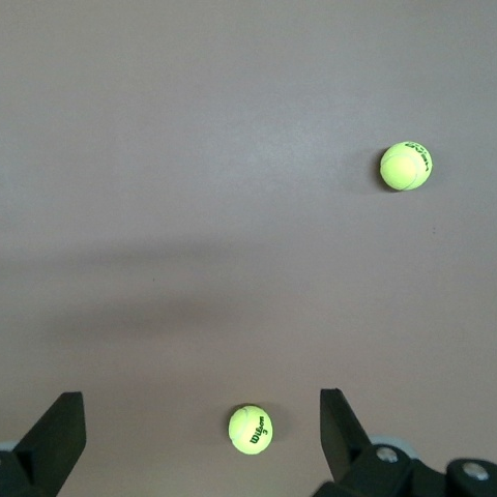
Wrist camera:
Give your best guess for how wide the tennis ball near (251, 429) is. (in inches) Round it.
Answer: 3
